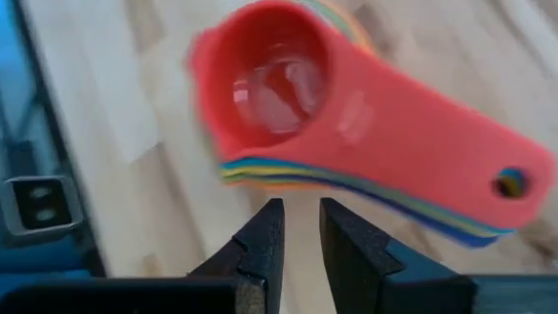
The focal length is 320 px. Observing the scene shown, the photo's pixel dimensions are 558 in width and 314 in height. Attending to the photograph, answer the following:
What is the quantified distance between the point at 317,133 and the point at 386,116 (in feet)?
0.077

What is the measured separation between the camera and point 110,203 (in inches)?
9.76

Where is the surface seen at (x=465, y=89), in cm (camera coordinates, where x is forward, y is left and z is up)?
(15.7, -9.3, 3.4)

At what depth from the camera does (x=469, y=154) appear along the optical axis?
0.097m

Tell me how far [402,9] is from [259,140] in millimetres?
113

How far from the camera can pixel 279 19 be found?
12.4 centimetres

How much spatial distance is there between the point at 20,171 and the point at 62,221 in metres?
0.052

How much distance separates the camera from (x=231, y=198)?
205 mm

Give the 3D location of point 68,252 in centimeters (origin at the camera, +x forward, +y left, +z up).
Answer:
(24.6, 16.8, -7.6)

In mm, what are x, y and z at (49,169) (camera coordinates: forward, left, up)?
(258, 192, -10)

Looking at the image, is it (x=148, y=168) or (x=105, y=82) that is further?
(x=105, y=82)

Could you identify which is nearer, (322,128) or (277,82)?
(322,128)

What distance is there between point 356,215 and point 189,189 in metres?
0.155

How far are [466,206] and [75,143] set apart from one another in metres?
0.290

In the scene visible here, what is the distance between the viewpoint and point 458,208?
0.100m

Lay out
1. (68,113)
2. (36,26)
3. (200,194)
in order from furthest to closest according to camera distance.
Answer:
1. (36,26)
2. (68,113)
3. (200,194)

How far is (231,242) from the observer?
7.1 cm

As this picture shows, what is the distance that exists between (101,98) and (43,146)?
2.85 inches

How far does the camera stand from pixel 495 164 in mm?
96

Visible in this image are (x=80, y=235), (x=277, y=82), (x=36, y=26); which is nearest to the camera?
(x=277, y=82)

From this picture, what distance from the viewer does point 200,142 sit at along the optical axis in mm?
217

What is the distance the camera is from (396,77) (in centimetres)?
10.3

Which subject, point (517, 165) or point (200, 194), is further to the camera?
point (200, 194)
